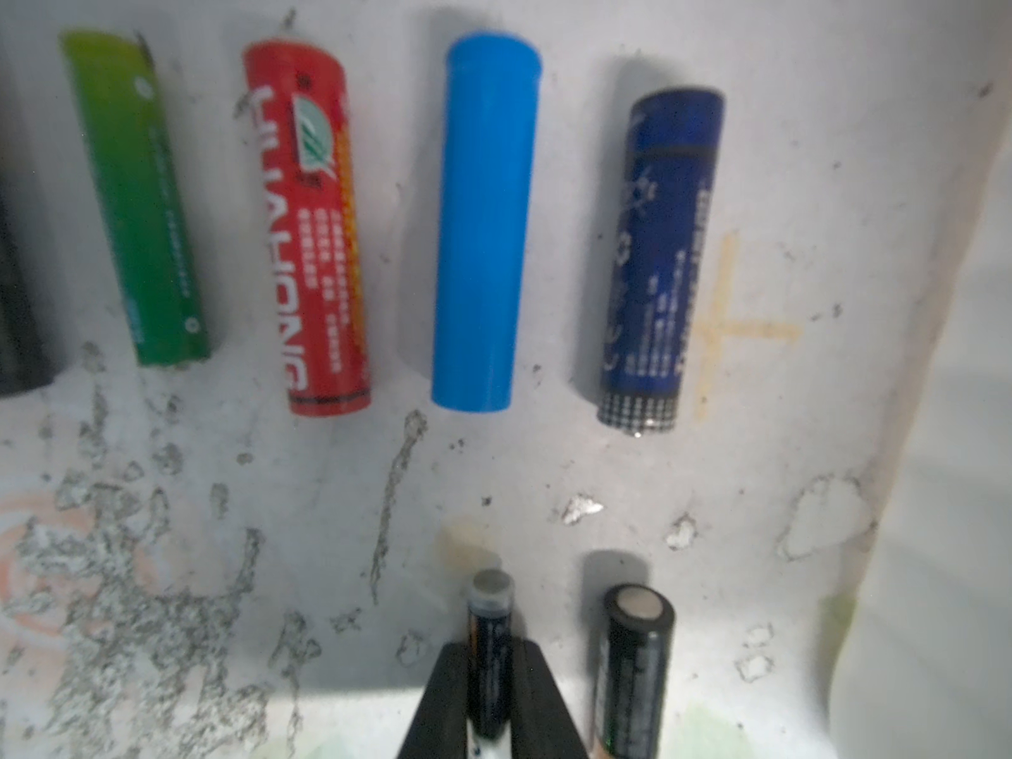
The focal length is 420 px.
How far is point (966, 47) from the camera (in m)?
0.069
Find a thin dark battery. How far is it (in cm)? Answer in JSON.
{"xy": [491, 591], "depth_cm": 8.5}
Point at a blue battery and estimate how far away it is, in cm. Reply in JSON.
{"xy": [673, 138], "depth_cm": 6.0}
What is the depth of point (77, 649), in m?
0.088
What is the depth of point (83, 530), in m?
0.082
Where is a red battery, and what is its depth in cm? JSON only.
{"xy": [297, 80], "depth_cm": 5.5}
